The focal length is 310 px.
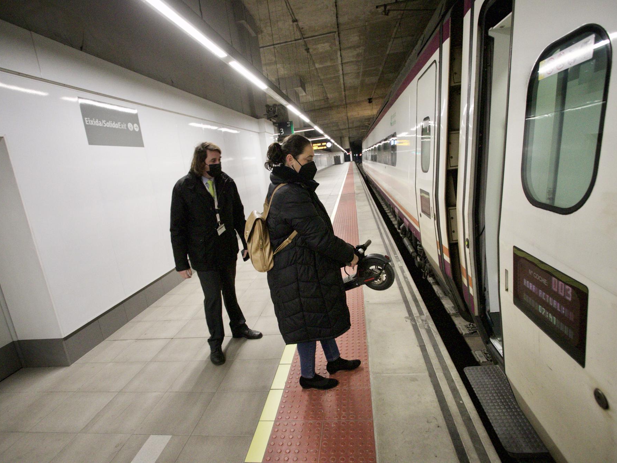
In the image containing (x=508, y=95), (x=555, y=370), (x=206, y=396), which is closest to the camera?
(x=555, y=370)

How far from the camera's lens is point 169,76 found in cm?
534

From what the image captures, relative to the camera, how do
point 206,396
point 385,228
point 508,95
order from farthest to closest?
point 385,228 → point 206,396 → point 508,95

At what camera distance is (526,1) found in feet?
4.22

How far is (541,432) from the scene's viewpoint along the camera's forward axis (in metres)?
1.43

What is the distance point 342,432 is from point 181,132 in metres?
5.19

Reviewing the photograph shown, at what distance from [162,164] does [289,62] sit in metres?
8.46

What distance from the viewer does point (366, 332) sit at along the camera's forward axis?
2.93 metres

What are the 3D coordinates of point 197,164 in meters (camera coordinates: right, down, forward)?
(-0.94, -0.57, 2.61)

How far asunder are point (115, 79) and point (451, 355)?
5.17 meters

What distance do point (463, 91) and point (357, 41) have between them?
971cm

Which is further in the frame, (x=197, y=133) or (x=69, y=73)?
(x=197, y=133)

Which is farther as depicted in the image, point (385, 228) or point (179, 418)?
point (385, 228)

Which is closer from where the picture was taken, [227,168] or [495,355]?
[495,355]

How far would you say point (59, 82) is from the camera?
10.4 feet

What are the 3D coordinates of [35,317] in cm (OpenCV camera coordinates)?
(-266, 84, 300)

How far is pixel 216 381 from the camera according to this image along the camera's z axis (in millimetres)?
2599

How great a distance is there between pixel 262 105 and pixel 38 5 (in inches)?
312

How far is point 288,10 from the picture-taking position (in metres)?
7.49

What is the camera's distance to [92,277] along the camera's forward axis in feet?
11.0

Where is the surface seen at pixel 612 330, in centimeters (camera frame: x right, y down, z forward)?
(92, 30, 92)

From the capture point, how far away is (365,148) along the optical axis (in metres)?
19.4

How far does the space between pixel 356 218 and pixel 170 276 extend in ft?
16.5
